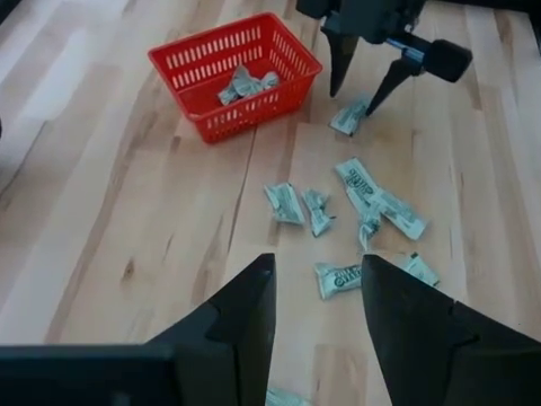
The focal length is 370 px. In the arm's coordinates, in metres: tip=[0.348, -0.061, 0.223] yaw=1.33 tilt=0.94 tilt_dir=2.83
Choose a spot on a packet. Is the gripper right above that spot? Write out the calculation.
Packet: pixel (348, 118)
Spot straight below the gripper: (274, 380)
Offset right in the picture: about 0.079 m
Offset up in the picture: about 0.271 m
Picture right, in the arm's axes = (cos(yaw), sin(yaw)) = (cos(1.33), sin(1.33)) = (0.238, 0.971)
Picture up, in the arm's axes = (-sin(yaw), cos(yaw)) = (-0.971, 0.238)
Move = offset right * picture right + offset up * picture up = 0.079 * (0.238, 0.971) + 0.271 * (-0.971, 0.238) = (-0.244, 0.141) m
New position = tip + move = (0.348, -0.061) + (-0.244, 0.141) = (0.104, 0.080) m
Distance to move = sqrt((-0.244)^2 + 0.141^2) = 0.282 m
Lined up (within 0.02 m)? 0.282 >= 0.02, so no
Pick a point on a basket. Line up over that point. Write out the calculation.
Basket: pixel (237, 71)
Spot straight below the gripper: (274, 380)
Offset right in the picture: about -0.052 m
Offset up in the picture: about 0.323 m
Picture right, in the arm's axes = (cos(yaw), sin(yaw)) = (cos(1.33), sin(1.33)) = (0.238, 0.971)
Picture up, in the arm's axes = (-sin(yaw), cos(yaw)) = (-0.971, 0.238)
Move = offset right * picture right + offset up * picture up = -0.052 * (0.238, 0.971) + 0.323 * (-0.971, 0.238) = (-0.326, 0.026) m
New position = tip + move = (0.348, -0.061) + (-0.326, 0.026) = (0.022, -0.035) m
Distance to move = sqrt((-0.326)^2 + 0.026^2) = 0.327 m
Lined up to begin with (within 0.02 m)? 0.327 >= 0.02, so no
